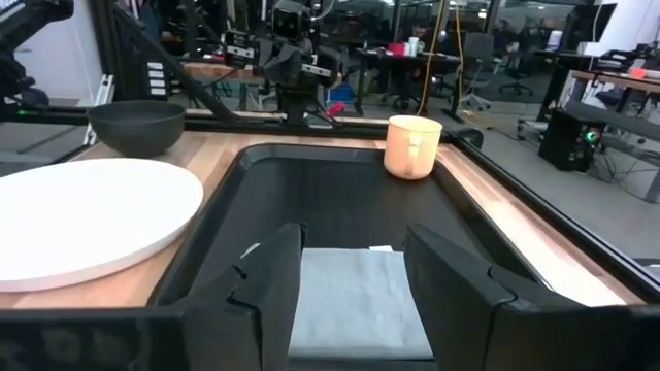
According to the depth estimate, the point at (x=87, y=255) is 337 mm from the camera.
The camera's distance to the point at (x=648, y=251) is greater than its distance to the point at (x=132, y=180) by 1581 mm.
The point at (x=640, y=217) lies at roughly 2456 mm from the camera.
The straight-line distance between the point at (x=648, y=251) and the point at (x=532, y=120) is 2562 mm.
